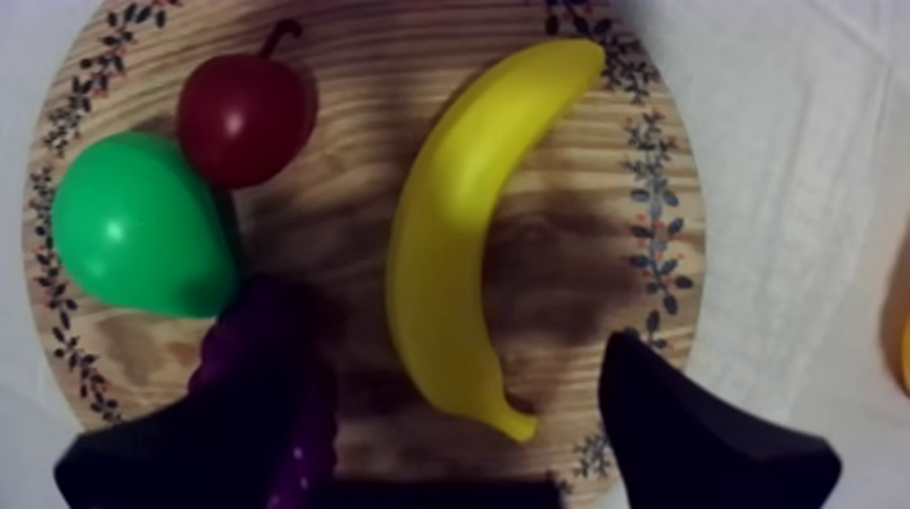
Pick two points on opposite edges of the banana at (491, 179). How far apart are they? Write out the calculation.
Real size: about 12.5 cm
Endpoints: (448, 412), (515, 52)
Size in pixels = sqrt((515 - 448)^2 + (412 - 52)^2) = 366 px
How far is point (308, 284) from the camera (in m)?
0.199
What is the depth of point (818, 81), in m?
0.189
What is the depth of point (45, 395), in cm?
20.7
